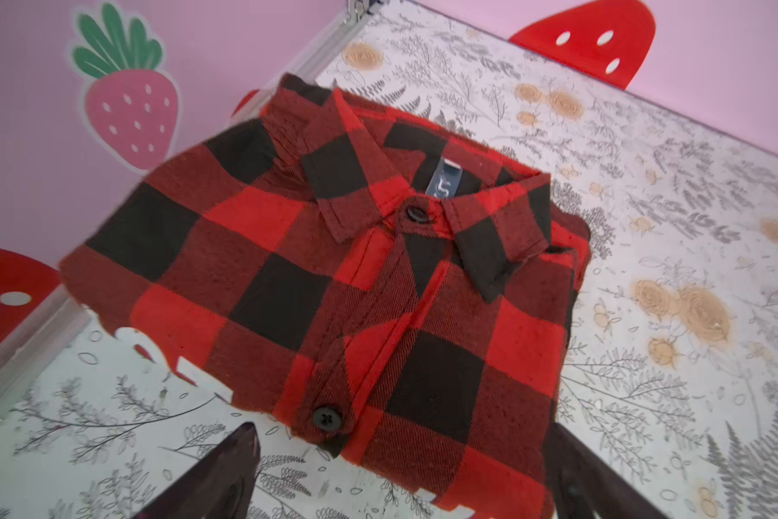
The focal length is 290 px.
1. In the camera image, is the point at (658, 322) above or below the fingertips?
above
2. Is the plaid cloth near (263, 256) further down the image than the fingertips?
no
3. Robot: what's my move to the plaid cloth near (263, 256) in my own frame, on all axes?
left: 68 millimeters, up: 29 millimeters, forward: 71 millimeters
